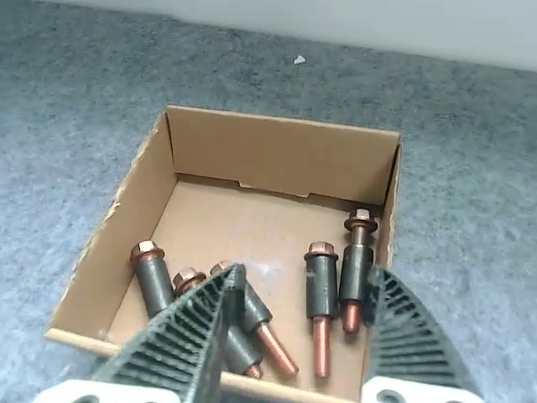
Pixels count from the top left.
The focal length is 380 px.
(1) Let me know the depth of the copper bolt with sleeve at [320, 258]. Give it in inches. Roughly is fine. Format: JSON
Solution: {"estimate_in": 9}
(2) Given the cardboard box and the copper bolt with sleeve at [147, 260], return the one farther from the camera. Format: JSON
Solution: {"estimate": "cardboard box"}
